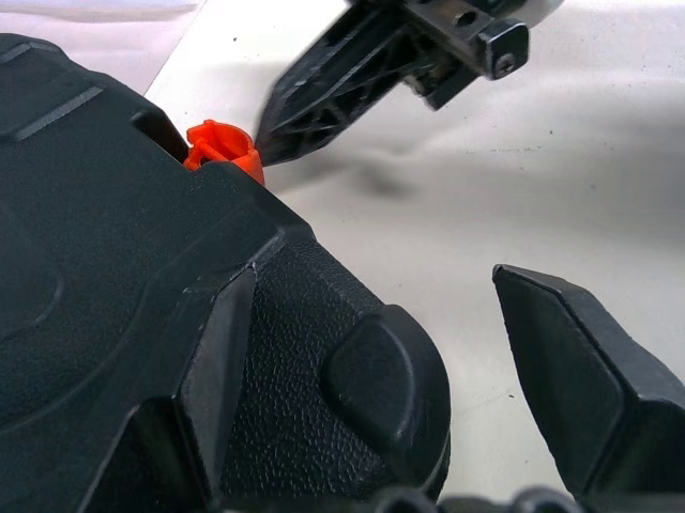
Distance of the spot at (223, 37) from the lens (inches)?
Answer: It's about 9.6 in away.
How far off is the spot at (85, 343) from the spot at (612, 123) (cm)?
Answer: My estimate is 22.7 cm.
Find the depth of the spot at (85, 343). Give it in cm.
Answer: About 10.0 cm.
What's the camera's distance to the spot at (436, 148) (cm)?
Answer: Maybe 19.0 cm.
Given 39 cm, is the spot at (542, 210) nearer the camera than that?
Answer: Yes.
